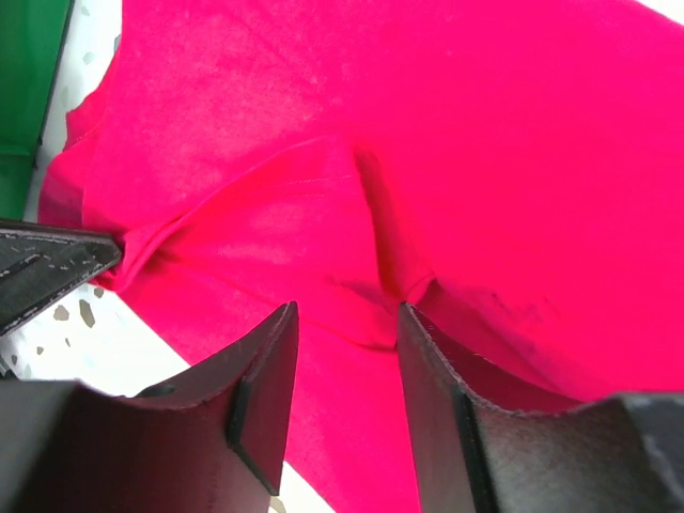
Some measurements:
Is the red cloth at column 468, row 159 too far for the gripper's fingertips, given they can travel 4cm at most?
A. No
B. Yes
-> B
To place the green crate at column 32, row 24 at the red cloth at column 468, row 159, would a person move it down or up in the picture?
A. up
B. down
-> B
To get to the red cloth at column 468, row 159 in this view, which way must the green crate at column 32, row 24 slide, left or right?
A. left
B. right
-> B
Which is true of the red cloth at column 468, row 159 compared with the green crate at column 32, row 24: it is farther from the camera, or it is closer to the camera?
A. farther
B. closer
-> B
